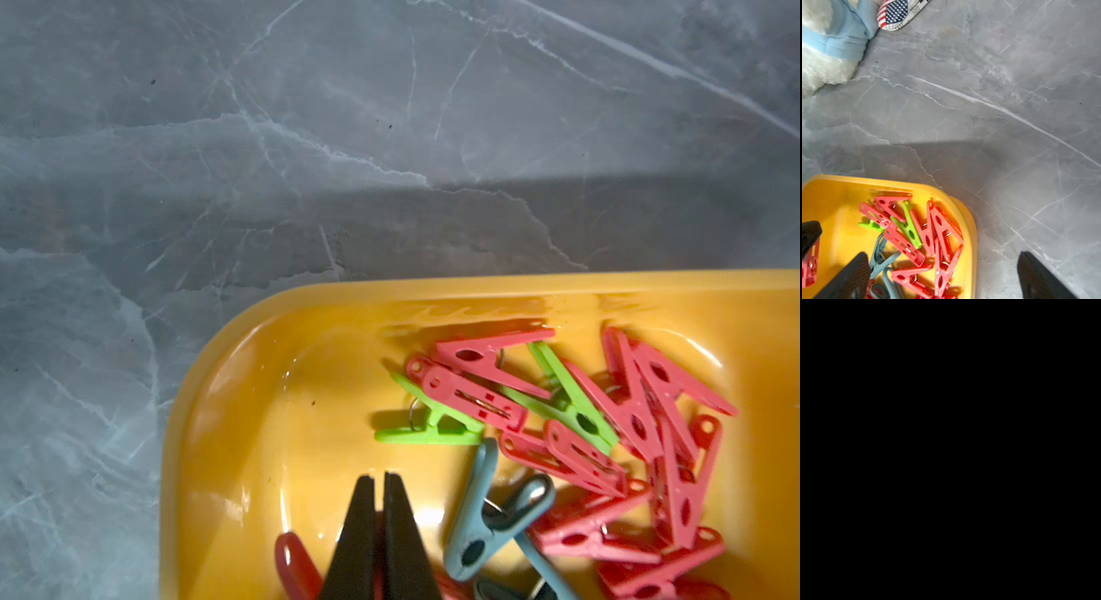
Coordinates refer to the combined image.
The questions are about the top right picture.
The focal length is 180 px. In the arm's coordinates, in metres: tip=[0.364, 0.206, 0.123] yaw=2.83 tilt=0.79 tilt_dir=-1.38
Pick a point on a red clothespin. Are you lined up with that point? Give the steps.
Red clothespin: pixel (807, 267)
Spot straight below the gripper: (986, 230)
Gap right in the picture ≈ -0.170 m
Gap up in the picture ≈ -0.036 m
Picture right, in the arm's axes = (cos(yaw), sin(yaw)) = (cos(2.83), sin(2.83)) = (-0.952, 0.307)
Picture up, in the arm's axes = (-sin(yaw), cos(yaw)) = (-0.307, -0.952)
Move = gap right * picture right + gap up * picture up = -0.170 * (-0.952, 0.307) + (-0.036) * (-0.307, -0.952) = (0.173, -0.018) m
Target = tip + move = (0.364, 0.206) + (0.173, -0.018) = (0.537, 0.188) m
Length of the move = sqrt(0.173^2 + (-0.018)^2) = 0.174 m
Lined up (within 0.02 m)? 0.174 >= 0.02, so no
